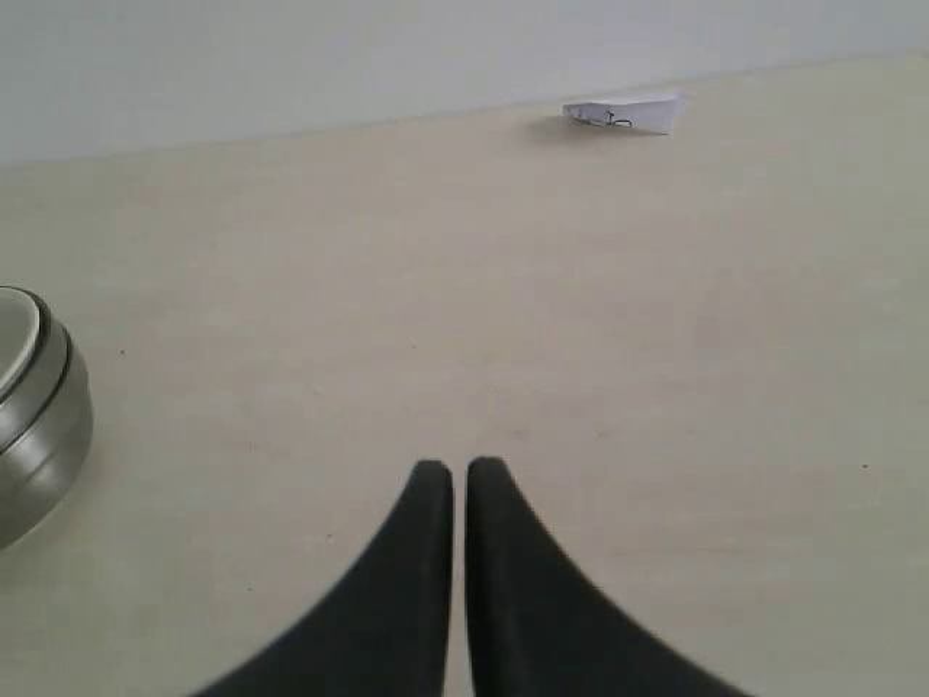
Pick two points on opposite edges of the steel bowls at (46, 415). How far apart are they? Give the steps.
True size ≈ 9.8 cm
Endpoints: (46, 304), (46, 516)
Apparent size = 516 − 304 = 212 px
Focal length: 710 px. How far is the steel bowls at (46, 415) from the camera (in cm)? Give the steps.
Distance from the camera = focal length × true size / apparent size = 710 × 9.8 / 212 = 32.8 cm
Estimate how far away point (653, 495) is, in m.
0.31
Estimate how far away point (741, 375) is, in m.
0.35
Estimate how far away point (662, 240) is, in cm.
45.3
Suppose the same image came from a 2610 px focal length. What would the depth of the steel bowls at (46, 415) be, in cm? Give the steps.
Distance from the camera = focal length × true size / apparent size = 2610 × 9.8 / 212 = 120.7 cm
